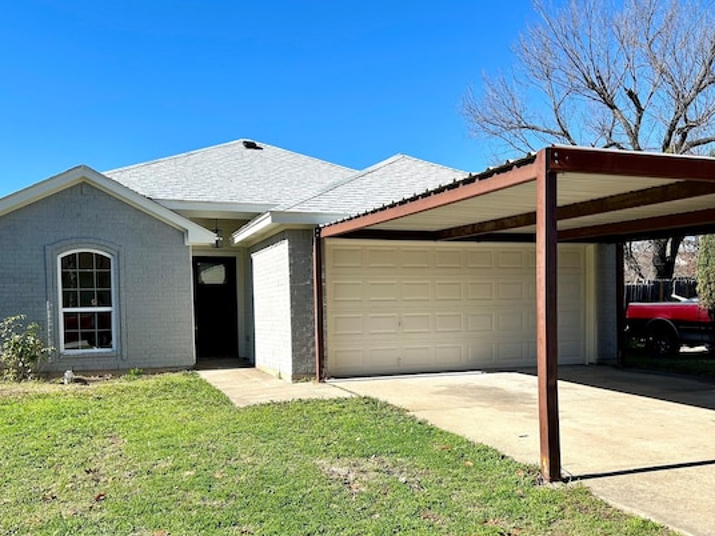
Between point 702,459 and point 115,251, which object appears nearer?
point 702,459

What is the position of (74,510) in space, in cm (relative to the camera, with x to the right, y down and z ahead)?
(-199, 170, 399)

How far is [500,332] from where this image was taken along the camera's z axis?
37.9ft

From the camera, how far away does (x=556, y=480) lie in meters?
4.55

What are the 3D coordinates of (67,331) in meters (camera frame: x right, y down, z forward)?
(-5.44, 1.19, 10.64)

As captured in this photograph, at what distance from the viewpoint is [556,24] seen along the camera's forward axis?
20.0 metres

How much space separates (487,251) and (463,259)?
55 cm

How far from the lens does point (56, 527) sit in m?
3.70

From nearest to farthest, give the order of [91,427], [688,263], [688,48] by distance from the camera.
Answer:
[91,427], [688,48], [688,263]

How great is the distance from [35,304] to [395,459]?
8170mm

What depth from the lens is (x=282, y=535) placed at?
3553mm

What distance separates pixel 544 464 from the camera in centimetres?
459

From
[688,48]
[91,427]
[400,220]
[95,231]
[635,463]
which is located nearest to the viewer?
[635,463]

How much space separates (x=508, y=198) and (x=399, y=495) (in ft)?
13.2

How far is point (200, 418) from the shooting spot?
690cm

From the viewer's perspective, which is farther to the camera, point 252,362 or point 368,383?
point 252,362

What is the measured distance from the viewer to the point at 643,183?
20.8 ft

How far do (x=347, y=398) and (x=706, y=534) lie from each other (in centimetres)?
511

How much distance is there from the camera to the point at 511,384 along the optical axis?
9478mm

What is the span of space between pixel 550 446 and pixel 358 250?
6287 millimetres

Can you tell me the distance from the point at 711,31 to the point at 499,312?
13068 millimetres

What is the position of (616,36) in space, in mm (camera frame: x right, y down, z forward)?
(8517, -7609, 19335)
